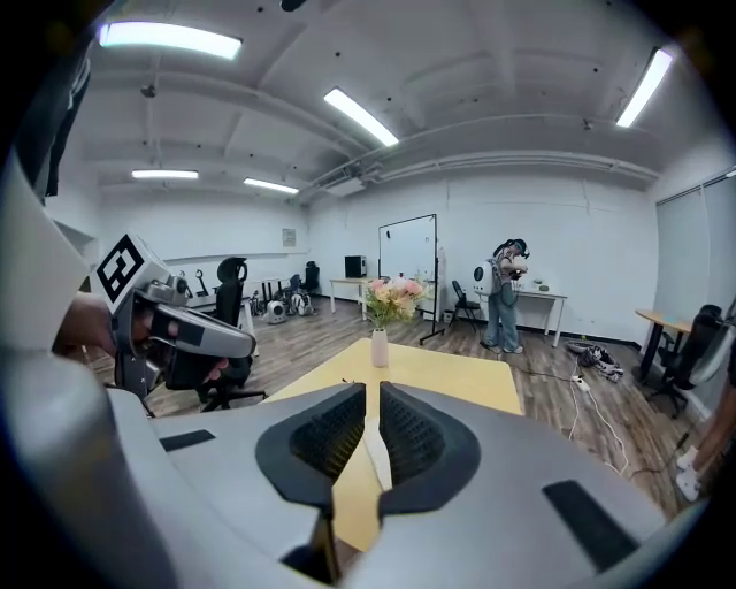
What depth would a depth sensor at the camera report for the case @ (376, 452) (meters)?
0.26
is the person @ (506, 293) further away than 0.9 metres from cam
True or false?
true
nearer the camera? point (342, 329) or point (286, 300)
point (342, 329)
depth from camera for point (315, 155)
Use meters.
2.91
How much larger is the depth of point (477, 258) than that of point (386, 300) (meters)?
2.36
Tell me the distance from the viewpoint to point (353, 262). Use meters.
3.89
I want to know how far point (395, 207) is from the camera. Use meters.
3.67
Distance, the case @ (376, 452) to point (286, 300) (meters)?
3.88
